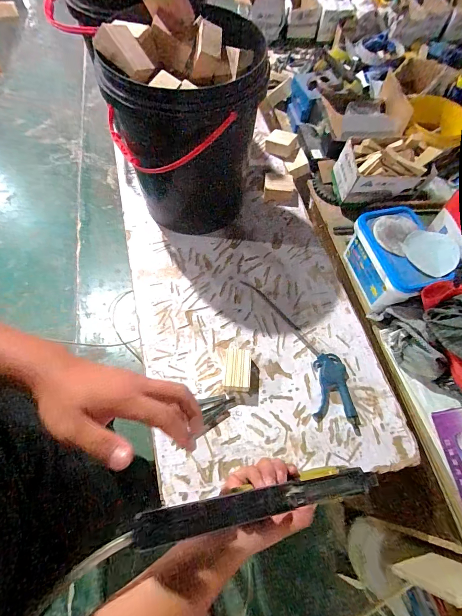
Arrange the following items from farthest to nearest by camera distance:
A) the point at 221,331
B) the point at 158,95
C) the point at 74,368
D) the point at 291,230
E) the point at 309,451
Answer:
1. the point at 291,230
2. the point at 221,331
3. the point at 309,451
4. the point at 158,95
5. the point at 74,368

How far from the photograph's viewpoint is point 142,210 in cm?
92.1

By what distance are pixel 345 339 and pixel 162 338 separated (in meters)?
0.43

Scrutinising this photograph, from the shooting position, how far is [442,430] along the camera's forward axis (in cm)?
64.1

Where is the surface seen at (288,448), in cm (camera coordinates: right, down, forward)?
(11.7, 28.5, 63.3)

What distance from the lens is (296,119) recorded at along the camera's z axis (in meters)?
1.13

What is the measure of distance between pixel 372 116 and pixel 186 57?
60.1 centimetres

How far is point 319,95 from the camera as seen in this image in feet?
3.40

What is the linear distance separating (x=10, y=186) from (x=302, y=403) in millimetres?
2489

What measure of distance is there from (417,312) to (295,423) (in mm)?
386

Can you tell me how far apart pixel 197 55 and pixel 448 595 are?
1126 mm

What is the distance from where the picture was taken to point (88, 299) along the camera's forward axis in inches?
66.53

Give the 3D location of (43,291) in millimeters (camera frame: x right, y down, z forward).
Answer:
(-1054, -95, 1749)

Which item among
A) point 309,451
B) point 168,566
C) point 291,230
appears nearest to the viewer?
point 168,566

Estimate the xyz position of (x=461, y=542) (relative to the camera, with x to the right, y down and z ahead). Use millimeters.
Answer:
(464, 470, 626)

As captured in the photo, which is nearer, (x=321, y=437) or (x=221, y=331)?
(x=321, y=437)

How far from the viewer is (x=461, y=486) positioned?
1.980ft

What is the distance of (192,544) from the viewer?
38.1cm

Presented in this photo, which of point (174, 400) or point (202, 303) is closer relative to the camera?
point (174, 400)

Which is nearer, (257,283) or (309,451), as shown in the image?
(309,451)

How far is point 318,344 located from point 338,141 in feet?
2.14

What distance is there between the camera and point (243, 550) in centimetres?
38.3

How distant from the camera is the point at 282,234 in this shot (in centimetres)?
88.4
